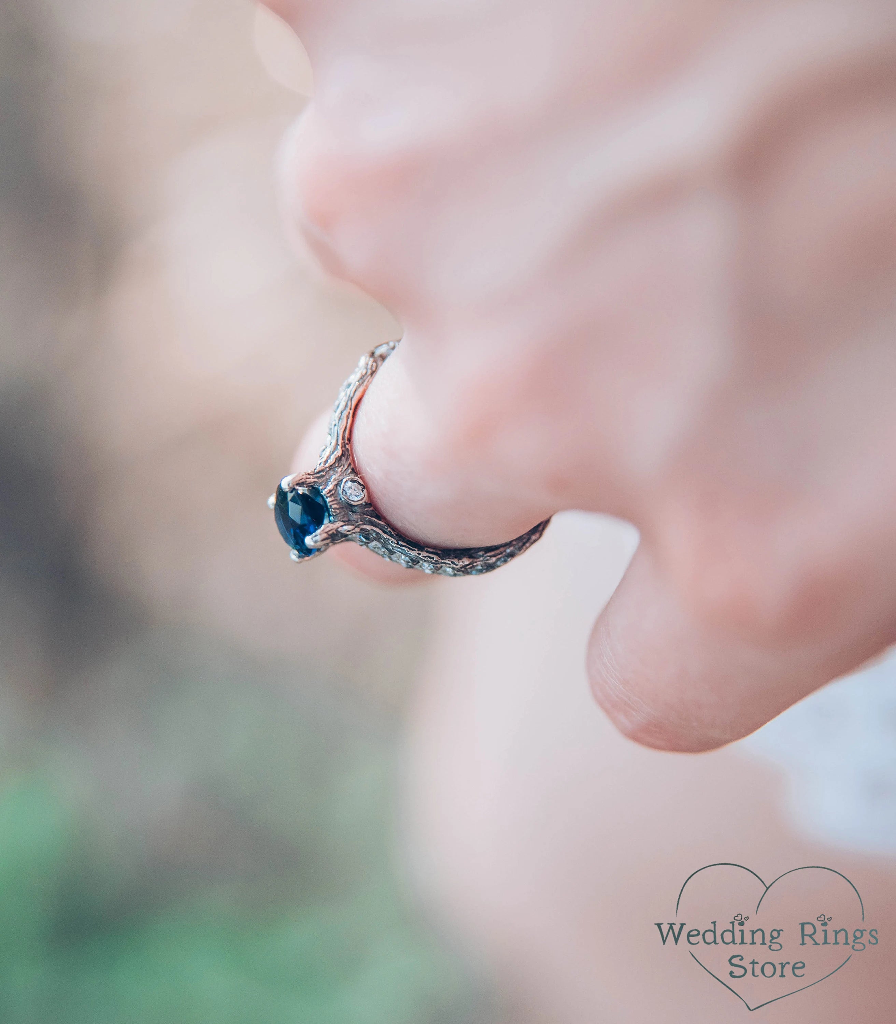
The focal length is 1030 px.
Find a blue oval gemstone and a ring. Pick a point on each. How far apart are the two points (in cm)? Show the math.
Blue oval gemstone: at (300, 516), depth ≈ 8.2 cm
Ring: at (351, 509), depth ≈ 8.0 cm
Gap across the image ≈ 0.4 cm
Depth gap = 8.2 - 8.0 = 0.2 cm
Total distance = sqrt(gap across the image^2 + depth gap^2) = sqrt(0.4^2 + 0.2^2) = 0.4 cm
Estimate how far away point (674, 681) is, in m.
0.075
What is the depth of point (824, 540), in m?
0.064
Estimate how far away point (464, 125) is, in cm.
6.2
